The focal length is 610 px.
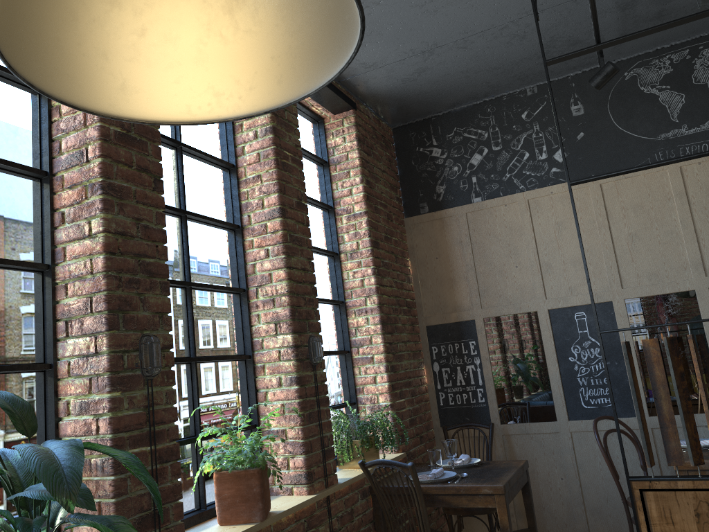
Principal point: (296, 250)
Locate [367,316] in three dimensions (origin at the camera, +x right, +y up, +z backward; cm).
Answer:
(48, -45, -416)

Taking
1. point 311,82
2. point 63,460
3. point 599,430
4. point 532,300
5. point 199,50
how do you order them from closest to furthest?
point 311,82 < point 199,50 < point 63,460 < point 599,430 < point 532,300

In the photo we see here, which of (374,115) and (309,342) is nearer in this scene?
(309,342)

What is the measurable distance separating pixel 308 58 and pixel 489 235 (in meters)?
3.81

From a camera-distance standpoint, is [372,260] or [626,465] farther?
[372,260]

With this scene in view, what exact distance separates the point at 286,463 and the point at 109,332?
4.43 ft

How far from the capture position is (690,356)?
3889 mm

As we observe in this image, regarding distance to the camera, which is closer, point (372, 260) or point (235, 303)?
point (235, 303)

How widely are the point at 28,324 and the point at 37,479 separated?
1.81 ft

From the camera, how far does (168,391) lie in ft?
7.10

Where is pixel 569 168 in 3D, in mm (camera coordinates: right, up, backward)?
(1967, 588, -4400)

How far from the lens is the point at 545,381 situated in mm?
4284

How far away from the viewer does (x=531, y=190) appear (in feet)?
14.7

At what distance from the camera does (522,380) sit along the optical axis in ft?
14.3

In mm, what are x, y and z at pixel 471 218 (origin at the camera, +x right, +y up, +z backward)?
(1345, 243, -4684)

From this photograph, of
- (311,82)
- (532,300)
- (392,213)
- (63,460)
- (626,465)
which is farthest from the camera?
(392,213)

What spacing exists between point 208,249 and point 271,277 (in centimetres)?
36

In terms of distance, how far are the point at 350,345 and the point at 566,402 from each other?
1.54 m

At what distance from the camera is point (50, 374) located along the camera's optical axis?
6.75 feet

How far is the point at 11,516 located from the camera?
5.10ft

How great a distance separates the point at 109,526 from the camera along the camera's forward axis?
5.22ft

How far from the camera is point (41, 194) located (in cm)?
220

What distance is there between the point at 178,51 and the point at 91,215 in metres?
1.08
